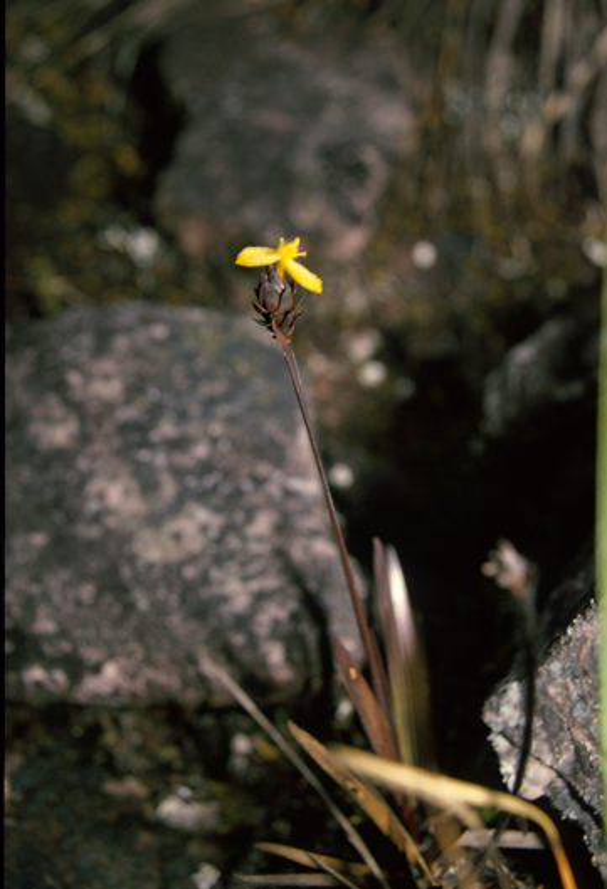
line length the point at (587,730) to the flower head seen at (281,263)	5 inches
line length the point at (543,691) to the point at (283,261)	5 inches
line length the point at (606,757) to the brown bract cone seen at (276,303)	5 inches
